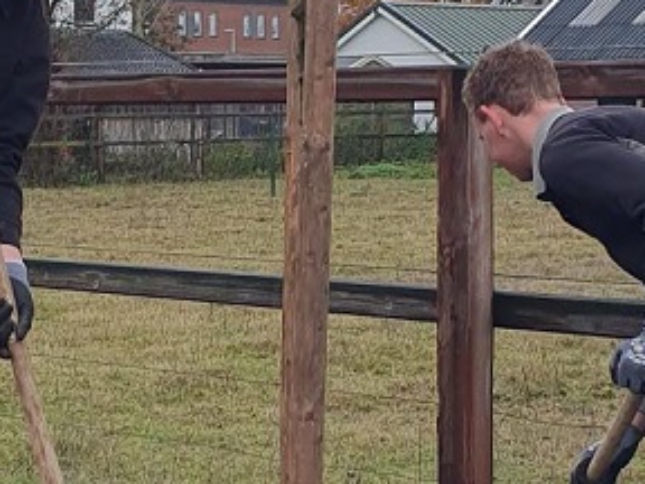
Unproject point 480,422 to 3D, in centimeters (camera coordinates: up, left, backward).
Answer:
(-47, -41, -529)

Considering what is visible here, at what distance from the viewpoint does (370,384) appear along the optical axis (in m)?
9.31

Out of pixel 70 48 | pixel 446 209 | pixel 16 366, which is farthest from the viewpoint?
pixel 70 48

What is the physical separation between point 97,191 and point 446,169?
6.36m

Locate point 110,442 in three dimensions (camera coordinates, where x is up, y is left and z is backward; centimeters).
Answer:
(-76, 80, -761)

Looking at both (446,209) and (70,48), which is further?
(70,48)

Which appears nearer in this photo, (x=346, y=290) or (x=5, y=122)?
(x=5, y=122)

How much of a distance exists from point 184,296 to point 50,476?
2236mm

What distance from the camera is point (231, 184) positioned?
11.9 metres

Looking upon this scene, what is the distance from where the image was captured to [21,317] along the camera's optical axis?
161 inches

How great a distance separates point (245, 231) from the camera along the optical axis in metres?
12.3

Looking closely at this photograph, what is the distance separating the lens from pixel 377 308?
5652mm

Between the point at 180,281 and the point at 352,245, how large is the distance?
25.0ft

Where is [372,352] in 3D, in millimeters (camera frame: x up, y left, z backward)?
(-561, -252, -10265)

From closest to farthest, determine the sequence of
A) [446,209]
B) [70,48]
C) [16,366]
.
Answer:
1. [16,366]
2. [446,209]
3. [70,48]

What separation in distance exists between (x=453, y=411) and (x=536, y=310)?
34 centimetres

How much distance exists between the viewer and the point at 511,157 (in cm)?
406

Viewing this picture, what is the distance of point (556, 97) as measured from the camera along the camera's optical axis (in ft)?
13.2

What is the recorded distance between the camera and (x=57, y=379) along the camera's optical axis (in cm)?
915

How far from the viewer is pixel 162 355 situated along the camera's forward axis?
10102mm

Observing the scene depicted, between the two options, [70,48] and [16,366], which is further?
[70,48]

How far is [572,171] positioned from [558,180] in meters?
0.03

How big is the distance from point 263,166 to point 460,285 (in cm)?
699
